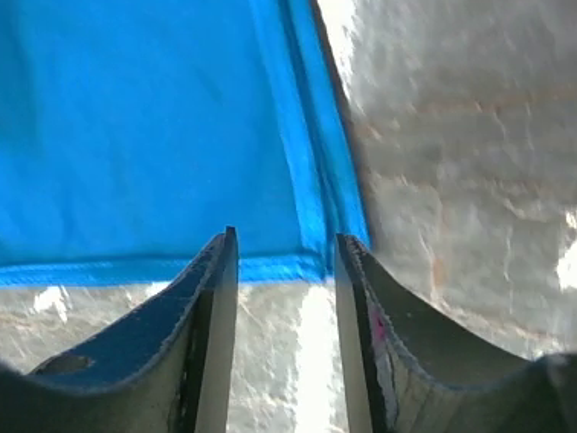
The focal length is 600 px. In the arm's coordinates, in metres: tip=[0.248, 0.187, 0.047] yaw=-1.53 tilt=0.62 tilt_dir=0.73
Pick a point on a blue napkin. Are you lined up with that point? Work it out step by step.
Blue napkin: at (60, 16)
Going straight down, the gripper lands at: (330, 196)
Gap right in the image ≈ -0.094 m
Gap up in the image ≈ 0.047 m
Image right, in the arm's axes = (cos(yaw), sin(yaw)) = (cos(-1.53), sin(-1.53)) = (0.041, -0.999)
Image up, in the arm's axes = (-sin(yaw), cos(yaw)) = (0.999, 0.041)
Move = gap right · image right + gap up · image up = -0.094 · (0.041, -0.999) + 0.047 · (0.999, 0.041) = (0.043, 0.096) m
Goal = tip + move = (0.248, 0.187) + (0.043, 0.096) = (0.291, 0.283) m
Length of the move = √(0.043² + 0.096²) = 0.105 m
Lined up (within 0.02 m)? 0.105 ≥ 0.02, so no
